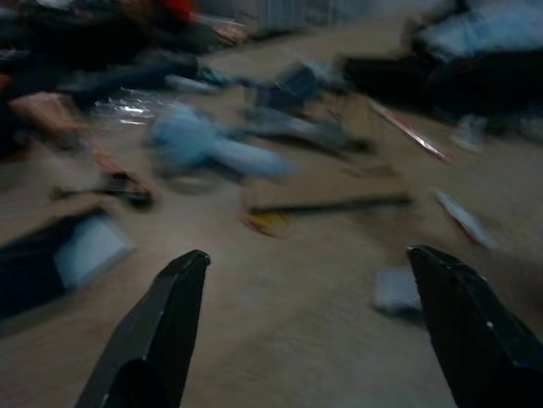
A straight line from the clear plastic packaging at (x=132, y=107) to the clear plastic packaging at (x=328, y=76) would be 27.0 cm long.
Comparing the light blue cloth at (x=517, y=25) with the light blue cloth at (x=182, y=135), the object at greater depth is the light blue cloth at (x=517, y=25).
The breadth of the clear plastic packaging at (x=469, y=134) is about 3.4 cm.
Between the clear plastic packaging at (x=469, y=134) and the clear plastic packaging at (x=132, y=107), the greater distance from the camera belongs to the clear plastic packaging at (x=132, y=107).
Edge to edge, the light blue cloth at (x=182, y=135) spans 6.5 cm.
